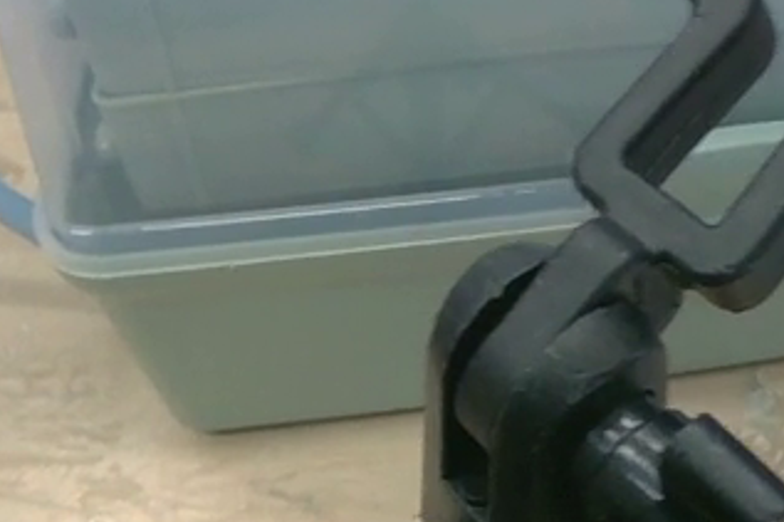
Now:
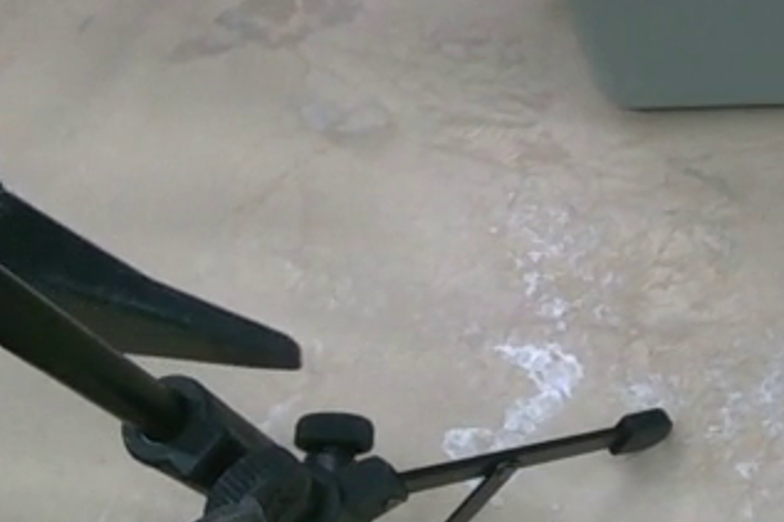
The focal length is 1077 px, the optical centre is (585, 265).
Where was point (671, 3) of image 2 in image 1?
[231, 319]
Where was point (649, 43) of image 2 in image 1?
[215, 361]
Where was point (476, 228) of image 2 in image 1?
out of view
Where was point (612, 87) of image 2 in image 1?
[184, 411]
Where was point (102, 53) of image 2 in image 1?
out of view
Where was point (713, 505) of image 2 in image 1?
out of view
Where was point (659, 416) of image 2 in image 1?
out of view
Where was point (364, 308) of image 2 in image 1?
out of view
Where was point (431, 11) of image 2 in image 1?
out of view
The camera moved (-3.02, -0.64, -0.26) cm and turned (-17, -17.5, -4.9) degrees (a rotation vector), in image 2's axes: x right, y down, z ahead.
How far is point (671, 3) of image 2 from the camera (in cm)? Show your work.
Same point in image 1: (231, 319)
Lens distortion: small
Without the rotation = (231, 319) rotated by (17, 17.5, 4.9) degrees = (579, -19)
Parallax in x = 579 - 671 = -92 px
Pixels from centre = 579 - 585 = -6 px
Depth = (focal length * move right - pixels from centre * move ahead) / parallax = (1077 * (-3.02) - (-6) * (-0.26)) / (-92) = (-3252.54 - 1.56) / (-92) = -3254.1 / (-92) = 35.4 cm
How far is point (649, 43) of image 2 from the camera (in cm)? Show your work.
Same point in image 1: (215, 361)
Lens distortion: small
Without the rotation = (215, 361) rotated by (17, 17.5, 4.9) degrees = (563, 22)
Parallax in x = 563 - 649 = -86 px
Pixels from centre = 563 - 585 = -22 px
Depth = (focal length * move right - pixels from centre * move ahead) / parallax = (1077 * (-3.02) - (-22) * (-0.26)) / (-86) = (-3252.54 - 5.72) / (-86) = -3258.26 / (-86) = 37.9 cm
